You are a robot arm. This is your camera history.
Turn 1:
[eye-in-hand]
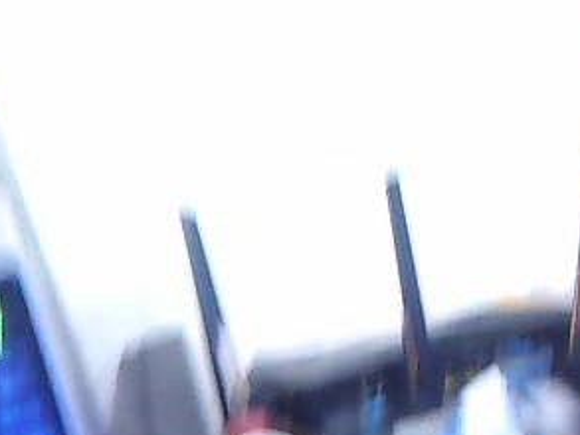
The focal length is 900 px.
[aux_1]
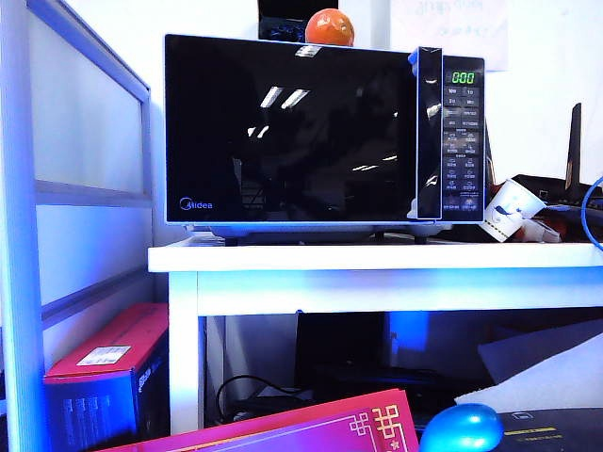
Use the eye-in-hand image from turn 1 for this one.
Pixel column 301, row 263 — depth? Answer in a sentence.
Along the camera's viewing axis, pixel column 301, row 263 is 89.6 centimetres out.
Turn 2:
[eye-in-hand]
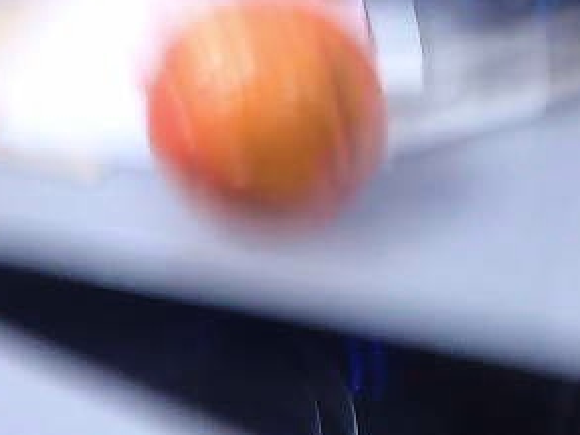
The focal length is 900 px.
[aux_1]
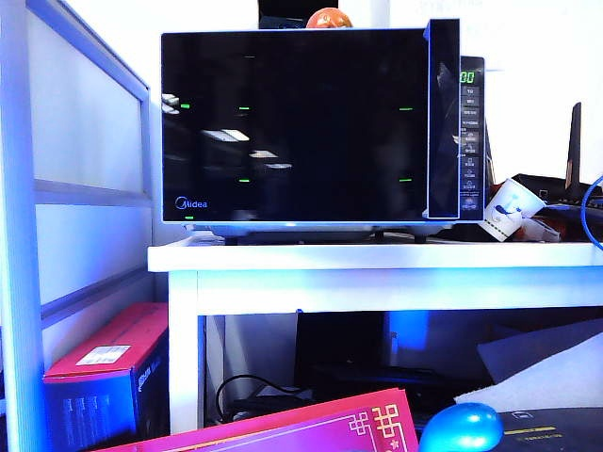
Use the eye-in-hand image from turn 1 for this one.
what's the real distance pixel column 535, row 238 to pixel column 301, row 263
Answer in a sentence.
Pixel column 535, row 238 and pixel column 301, row 263 are 25.7 centimetres apart.
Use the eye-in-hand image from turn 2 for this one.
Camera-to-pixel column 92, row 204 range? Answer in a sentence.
From the lens, pixel column 92, row 204 is about 26.8 centimetres away.
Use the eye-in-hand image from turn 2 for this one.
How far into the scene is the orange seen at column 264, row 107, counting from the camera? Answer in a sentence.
The photo places the orange seen at column 264, row 107 at a depth of 24.4 centimetres.
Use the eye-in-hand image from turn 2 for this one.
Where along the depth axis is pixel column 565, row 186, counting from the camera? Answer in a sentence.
The estimated depth of pixel column 565, row 186 from the camera is 27.2 centimetres.
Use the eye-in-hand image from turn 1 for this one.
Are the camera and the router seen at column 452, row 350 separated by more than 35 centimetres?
Yes.
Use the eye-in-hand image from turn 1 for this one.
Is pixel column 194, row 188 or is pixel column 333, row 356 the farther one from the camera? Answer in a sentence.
Measured from the camera, the farther of pixel column 194, row 188 and pixel column 333, row 356 is pixel column 194, row 188.
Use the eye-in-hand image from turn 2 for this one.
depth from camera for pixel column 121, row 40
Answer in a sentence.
Along the camera's viewing axis, pixel column 121, row 40 is 35.9 centimetres out.
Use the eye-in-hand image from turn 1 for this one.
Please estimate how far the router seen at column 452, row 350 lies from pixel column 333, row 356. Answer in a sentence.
The direct distance between the router seen at column 452, row 350 and pixel column 333, row 356 works out to 8.9 centimetres.
